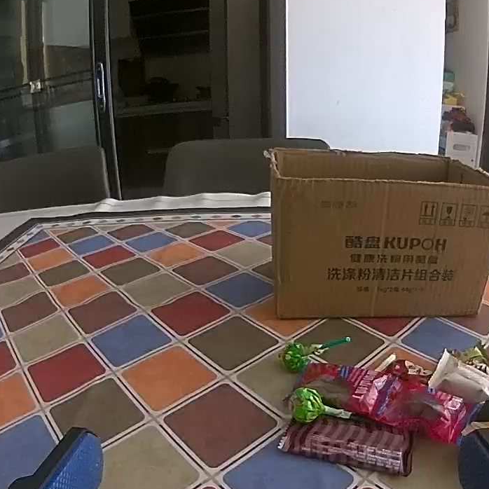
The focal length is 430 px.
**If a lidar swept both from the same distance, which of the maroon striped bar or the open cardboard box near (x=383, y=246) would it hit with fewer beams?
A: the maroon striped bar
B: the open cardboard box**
A: the maroon striped bar

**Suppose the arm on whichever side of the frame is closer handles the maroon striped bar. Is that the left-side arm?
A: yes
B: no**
B: no

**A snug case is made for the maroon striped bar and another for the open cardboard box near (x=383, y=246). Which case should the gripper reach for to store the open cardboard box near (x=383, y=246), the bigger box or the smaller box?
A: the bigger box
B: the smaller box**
A: the bigger box

